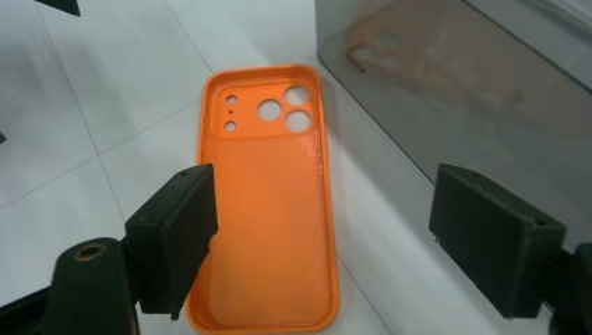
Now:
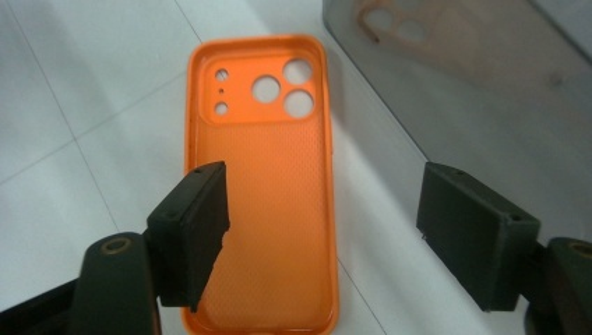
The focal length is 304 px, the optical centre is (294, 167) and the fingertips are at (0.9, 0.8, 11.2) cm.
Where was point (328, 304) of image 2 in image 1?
[329, 300]
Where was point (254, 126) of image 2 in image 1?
[259, 139]
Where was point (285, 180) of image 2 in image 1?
[286, 185]
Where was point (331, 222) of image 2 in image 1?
[329, 220]
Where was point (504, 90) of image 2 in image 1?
[476, 105]
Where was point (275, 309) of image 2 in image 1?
[277, 305]
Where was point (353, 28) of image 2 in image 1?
[343, 62]
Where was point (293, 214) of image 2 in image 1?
[294, 215]
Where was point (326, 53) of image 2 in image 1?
[320, 80]
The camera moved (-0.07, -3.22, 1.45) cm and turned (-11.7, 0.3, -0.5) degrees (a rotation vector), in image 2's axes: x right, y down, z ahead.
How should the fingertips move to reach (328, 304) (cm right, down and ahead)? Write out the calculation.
Match in image 1: (329, 300)
Lens distortion: small
Without the rotation = (329, 300) rotated by (11.7, -0.3, 0.5) degrees = (324, 231)
Disparity in y = 231 - 304 = -73 px
Pixels from centre = 231 - 167 = 64 px
Depth = (focal length * move down - pixels from centre * move ahead) / disparity = (304 * (-3.22) - 64 * 1.45) / (-73) = (-978.88 - 92.8) / (-73) = -1071.68 / (-73) = 14.7 cm
Right of the camera = (x - centre x) * depth / focal length = (328 - 294) * 14.7 / 304 = 1.6 cm
Down from the camera = (y - centre y) * depth / focal length = (304 - 167) * 14.7 / 304 = 6.6 cm
From the fingertips = (right, down, depth) - fingertips = (1.6, 6.6, 14.7) - (0.9, 0.8, 11.2) = (0.7, 5.8, 3.5) cm
Would closing now pinch that exact spot? no
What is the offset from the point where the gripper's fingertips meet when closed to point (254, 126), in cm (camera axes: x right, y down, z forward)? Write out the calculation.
Match in image 1: (259, 139)
Lens distortion: small
Without the rotation = (259, 139) rotated by (11.7, -0.3, 0.5) degrees = (256, 74)
Disparity in y = 74 - 126 = -52 px
Pixels from centre = 74 - 167 = -93 px
Depth = (focal length * move down - pixels from centre * move ahead) / disparity = (304 * (-3.22) - (-93) * 1.45) / (-52) = (-978.88 - (-134.85)) / (-52) = -844.03 / (-52) = 16.2 cm
Right of the camera = (x - centre x) * depth / focal length = (254 - 294) * 16.2 / 304 = -2.1 cm
Down from the camera = (y - centre y) * depth / focal length = (126 - 167) * 16.2 / 304 = -2.2 cm
From the fingertips = (right, down, depth) - fingertips = (-2.1, -2.2, 16.2) - (0.9, 0.8, 11.2) = (-3.0, -3.0, 5.0) cm
Would closing now pinch that exact spot? no
